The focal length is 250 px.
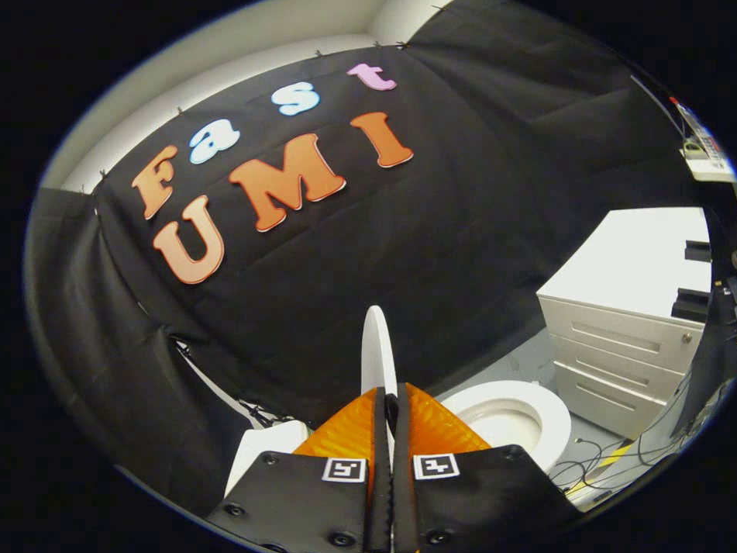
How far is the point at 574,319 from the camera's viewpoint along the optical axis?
0.39 meters

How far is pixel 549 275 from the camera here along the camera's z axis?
3.832 feet

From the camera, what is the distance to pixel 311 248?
0.96 m

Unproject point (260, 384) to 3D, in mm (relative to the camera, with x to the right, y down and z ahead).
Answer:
(-558, 607, 1087)

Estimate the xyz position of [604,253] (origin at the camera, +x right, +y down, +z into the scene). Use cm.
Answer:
(62.4, -8.3, 45.7)

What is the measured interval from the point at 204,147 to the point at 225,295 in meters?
0.78

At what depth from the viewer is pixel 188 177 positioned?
0.82 metres

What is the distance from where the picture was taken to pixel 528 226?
1100 millimetres

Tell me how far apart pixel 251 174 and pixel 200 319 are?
74.3cm

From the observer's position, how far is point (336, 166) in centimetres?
93.3

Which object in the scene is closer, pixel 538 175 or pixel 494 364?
pixel 538 175

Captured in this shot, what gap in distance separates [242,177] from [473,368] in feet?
5.08

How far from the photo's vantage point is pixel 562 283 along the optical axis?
457 mm

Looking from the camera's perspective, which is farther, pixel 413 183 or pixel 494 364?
pixel 494 364

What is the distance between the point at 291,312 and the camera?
978 millimetres

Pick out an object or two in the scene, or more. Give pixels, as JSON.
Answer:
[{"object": "thin white toilet lid", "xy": [377, 347]}, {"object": "bowl", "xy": [514, 416]}, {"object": "white oval toilet seat", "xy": [553, 413]}]

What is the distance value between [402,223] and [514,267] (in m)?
0.63

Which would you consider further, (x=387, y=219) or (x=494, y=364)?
(x=494, y=364)
